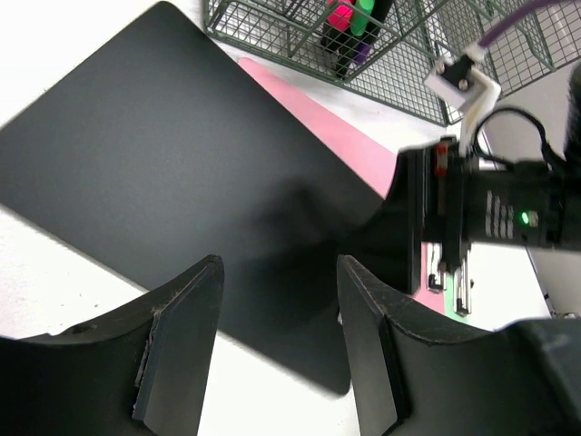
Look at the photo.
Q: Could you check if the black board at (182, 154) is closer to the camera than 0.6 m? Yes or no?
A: yes
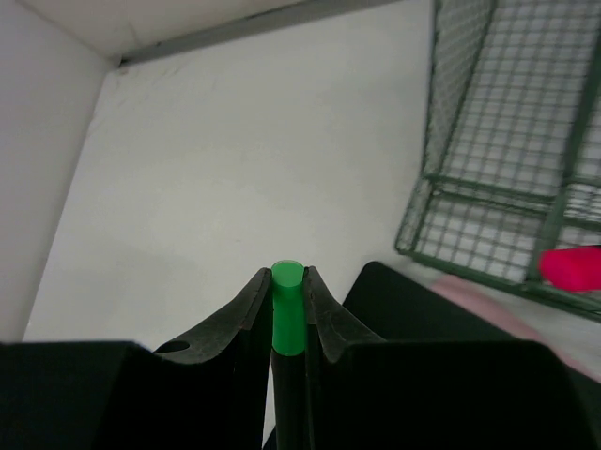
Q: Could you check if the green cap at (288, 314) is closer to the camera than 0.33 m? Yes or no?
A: yes
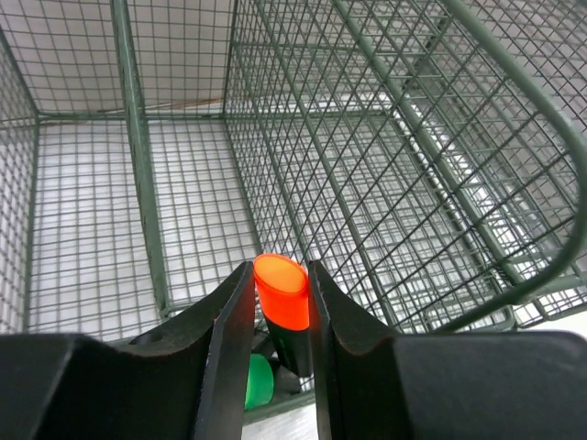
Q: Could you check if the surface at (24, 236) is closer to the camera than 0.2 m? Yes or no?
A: no
